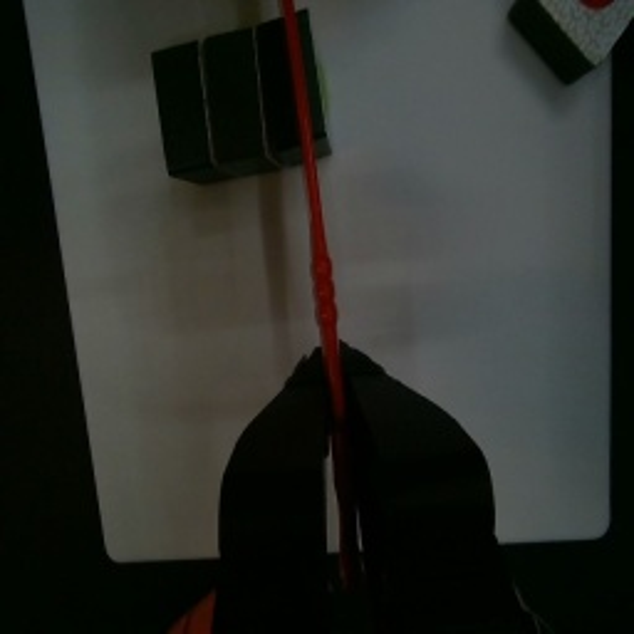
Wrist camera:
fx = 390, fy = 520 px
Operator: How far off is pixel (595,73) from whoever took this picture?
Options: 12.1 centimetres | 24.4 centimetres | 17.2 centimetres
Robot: 17.2 centimetres
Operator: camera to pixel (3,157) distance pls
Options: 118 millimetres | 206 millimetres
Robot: 206 millimetres
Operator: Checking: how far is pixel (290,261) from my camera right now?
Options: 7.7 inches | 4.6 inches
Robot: 7.7 inches
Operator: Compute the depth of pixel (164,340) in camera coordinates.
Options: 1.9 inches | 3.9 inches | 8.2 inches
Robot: 8.2 inches
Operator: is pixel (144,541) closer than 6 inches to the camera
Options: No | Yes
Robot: No
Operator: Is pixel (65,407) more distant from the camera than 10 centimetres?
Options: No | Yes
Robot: Yes
